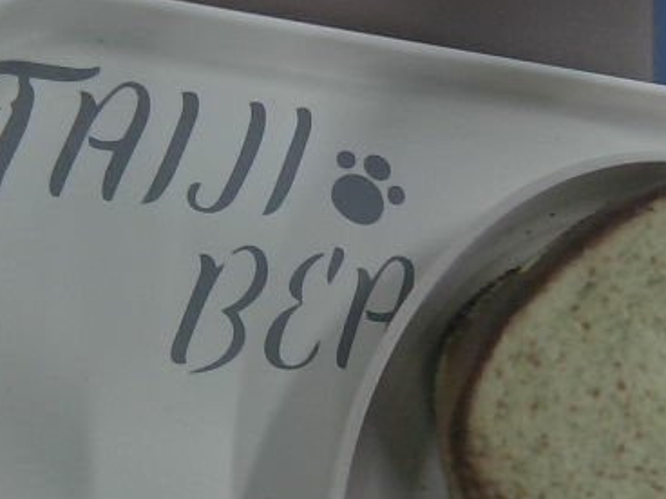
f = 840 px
<question>Determine whether the spot at (614, 301) is positioned at a distance of less than 72 mm from the camera. Answer yes or no.</question>
<answer>No.</answer>
<question>The spot at (205, 37) is how far from the camera?</question>
<answer>207 mm.</answer>
<question>is the camera less than 300 mm away from the spot at (4, 235)
Answer yes or no.</question>
<answer>Yes.</answer>
<question>Which is further off, the spot at (587, 492) or the spot at (321, 169)?</question>
<answer>The spot at (321, 169).</answer>
